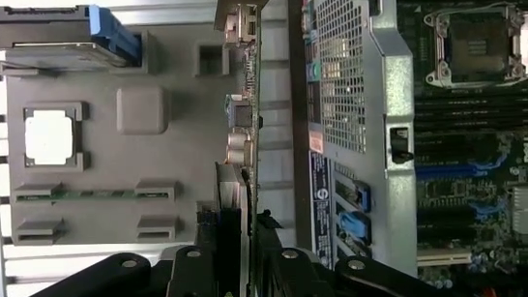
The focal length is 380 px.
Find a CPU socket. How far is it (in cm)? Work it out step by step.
Location: (477, 39)
Endpoints: (435, 48), (520, 44)
Size in pixels = √((520 − 435)² + (48 − 44)²) = 85 px
Actual size ≈ 8.2 cm
Depth = focal length × actual size ÷ size in pixels = 380 × 8.2 ÷ 85 = 36.7 cm
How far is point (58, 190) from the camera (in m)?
0.356
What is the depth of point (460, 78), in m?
0.359
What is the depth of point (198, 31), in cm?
36.8
